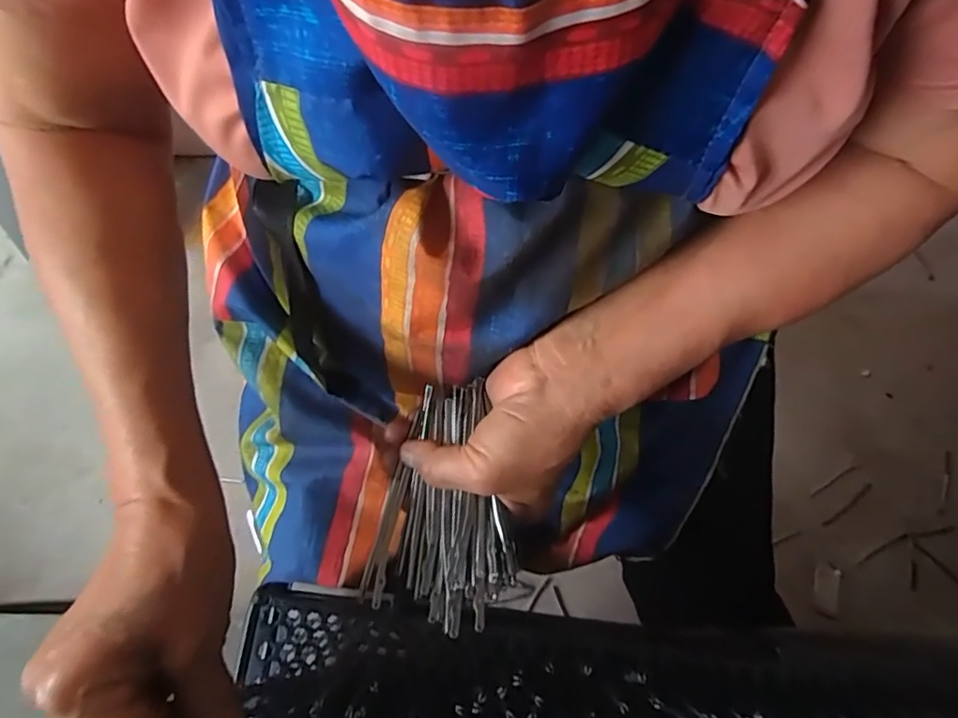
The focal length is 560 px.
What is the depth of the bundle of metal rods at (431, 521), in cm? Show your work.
Edges: (482, 378), (415, 601)
True size ~ 12.8 cm
Size in pixels = sqrt((482 - 415)**2 + (601 - 378)**2) = 233 px
Distance = focal length * true size / size in pixels = 560 * 12.8 / 233 = 30.8 cm
